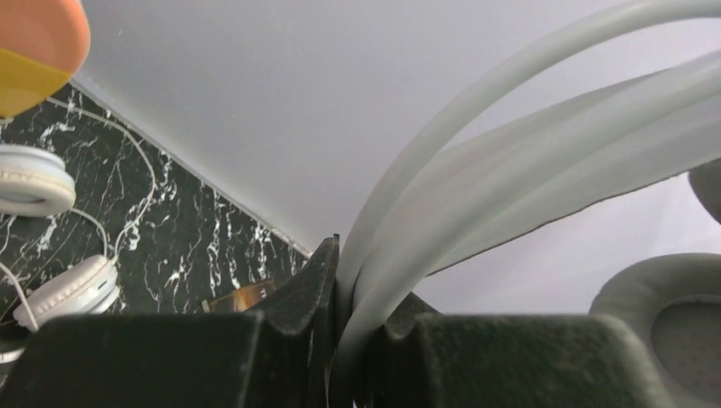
Please compare the spot at column 444, row 300 and the spot at column 296, row 383 and say which is nearer to the camera.
Answer: The spot at column 296, row 383.
Is the spot at column 133, row 186 nearer to the point the photo was taken from than the spot at column 39, row 70? Answer yes or no.
Answer: No.
In three-dimensional space, how far apart are the spot at column 119, row 225 and the spot at column 39, row 70 (inches)?
Answer: 10.2 in.
Find the depth of the spot at column 57, row 198. Give it in inches.
Answer: 14.6 in.
I want the depth gap: how far behind the spot at column 200, row 324 is the spot at column 119, row 225 (inches)?
Answer: 18.1 in.
how far the spot at column 57, row 198 from the spot at column 444, row 300
Give it in inches.
Answer: 29.3 in.
